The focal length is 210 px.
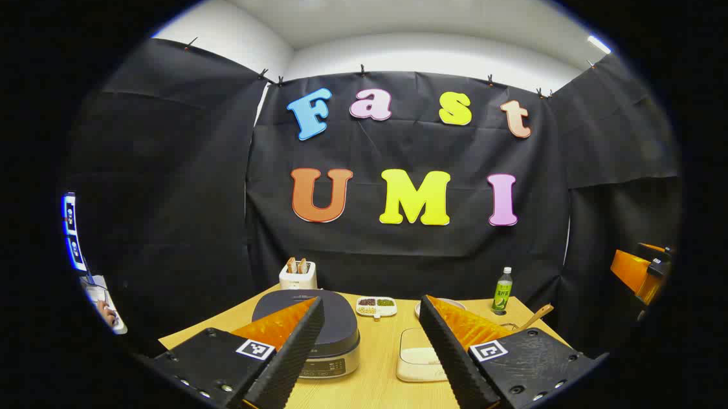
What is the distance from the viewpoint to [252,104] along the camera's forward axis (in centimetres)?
93.9

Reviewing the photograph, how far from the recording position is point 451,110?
91.2cm

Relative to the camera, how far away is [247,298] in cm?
93.4

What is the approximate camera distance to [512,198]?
83.7cm

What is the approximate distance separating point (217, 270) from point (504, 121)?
176.7 centimetres

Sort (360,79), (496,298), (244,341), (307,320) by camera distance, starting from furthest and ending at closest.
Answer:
(360,79), (496,298), (307,320), (244,341)

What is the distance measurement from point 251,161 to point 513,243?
4.850 feet

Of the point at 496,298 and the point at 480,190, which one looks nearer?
the point at 496,298

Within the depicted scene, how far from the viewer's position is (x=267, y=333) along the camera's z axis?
83 millimetres

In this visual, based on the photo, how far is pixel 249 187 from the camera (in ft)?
3.282

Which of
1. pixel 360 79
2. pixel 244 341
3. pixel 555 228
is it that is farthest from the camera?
pixel 360 79

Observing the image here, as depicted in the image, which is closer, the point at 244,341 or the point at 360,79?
the point at 244,341

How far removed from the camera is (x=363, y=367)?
0.347 metres

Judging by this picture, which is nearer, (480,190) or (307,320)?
(307,320)

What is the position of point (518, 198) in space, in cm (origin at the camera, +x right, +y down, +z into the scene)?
(77.2, -4.5, 82.6)

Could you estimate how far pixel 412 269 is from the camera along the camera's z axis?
2.976ft

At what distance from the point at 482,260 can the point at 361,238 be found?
611mm

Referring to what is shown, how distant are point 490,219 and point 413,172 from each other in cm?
45.2

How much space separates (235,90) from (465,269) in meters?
1.625

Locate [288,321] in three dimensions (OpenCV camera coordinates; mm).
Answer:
(-49, 81, 102)

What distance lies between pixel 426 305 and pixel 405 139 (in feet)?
3.083

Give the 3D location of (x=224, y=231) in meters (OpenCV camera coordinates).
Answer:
(-0.714, 0.146, 0.866)

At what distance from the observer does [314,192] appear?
0.981 m
